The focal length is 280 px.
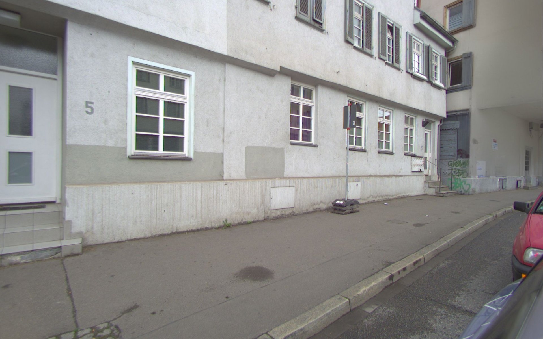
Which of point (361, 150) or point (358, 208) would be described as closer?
point (358, 208)

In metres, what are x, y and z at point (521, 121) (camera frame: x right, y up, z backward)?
(14.17, 2.42, -15.67)

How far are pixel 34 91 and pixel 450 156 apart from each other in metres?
16.2

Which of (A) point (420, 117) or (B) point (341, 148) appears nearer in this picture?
(B) point (341, 148)

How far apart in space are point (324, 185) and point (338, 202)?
0.62 m

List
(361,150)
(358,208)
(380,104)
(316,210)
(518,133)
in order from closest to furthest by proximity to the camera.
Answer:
(316,210)
(358,208)
(361,150)
(380,104)
(518,133)

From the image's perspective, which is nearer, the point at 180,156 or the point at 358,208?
the point at 180,156

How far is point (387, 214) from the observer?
24.9 ft

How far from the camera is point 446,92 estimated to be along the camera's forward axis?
1353 centimetres

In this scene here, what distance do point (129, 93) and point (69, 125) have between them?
41.1 inches

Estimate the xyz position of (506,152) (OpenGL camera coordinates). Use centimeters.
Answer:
(1285, 71, -1511)

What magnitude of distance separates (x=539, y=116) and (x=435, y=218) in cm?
1608

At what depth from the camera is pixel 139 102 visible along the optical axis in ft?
16.5

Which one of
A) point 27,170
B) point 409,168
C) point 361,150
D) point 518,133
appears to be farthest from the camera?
point 518,133

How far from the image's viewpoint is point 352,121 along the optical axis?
7859mm

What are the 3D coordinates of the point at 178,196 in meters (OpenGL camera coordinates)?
(-1.67, -0.54, -5.24)

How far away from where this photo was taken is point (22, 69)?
463 centimetres

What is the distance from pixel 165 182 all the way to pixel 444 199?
10.3 meters

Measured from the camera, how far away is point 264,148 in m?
6.70

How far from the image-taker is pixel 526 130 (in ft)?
54.5

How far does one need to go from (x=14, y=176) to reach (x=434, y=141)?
15.2 meters

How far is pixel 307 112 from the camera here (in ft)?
27.0

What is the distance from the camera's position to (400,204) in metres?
9.34
